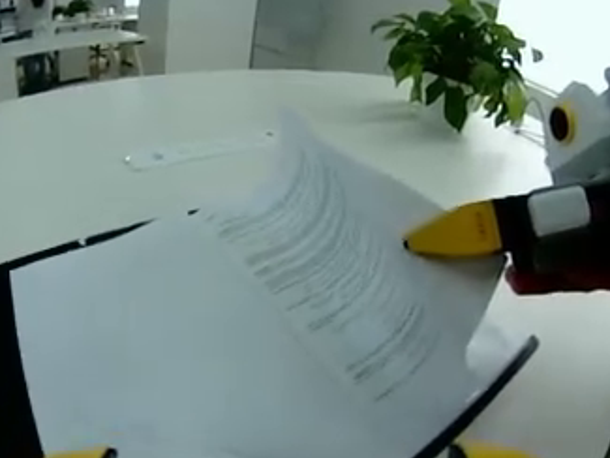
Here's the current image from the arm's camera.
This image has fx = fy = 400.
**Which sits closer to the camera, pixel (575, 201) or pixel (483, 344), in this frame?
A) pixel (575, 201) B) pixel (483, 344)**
A) pixel (575, 201)

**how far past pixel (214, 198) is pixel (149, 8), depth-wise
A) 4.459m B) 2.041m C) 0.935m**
B) 2.041m

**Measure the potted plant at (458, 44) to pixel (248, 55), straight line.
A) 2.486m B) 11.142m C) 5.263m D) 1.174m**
A) 2.486m

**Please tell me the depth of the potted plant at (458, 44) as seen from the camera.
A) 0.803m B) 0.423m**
A) 0.803m

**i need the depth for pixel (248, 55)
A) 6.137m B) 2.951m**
B) 2.951m

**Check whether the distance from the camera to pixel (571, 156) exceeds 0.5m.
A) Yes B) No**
B) No

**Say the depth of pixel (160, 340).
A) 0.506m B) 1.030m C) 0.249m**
C) 0.249m

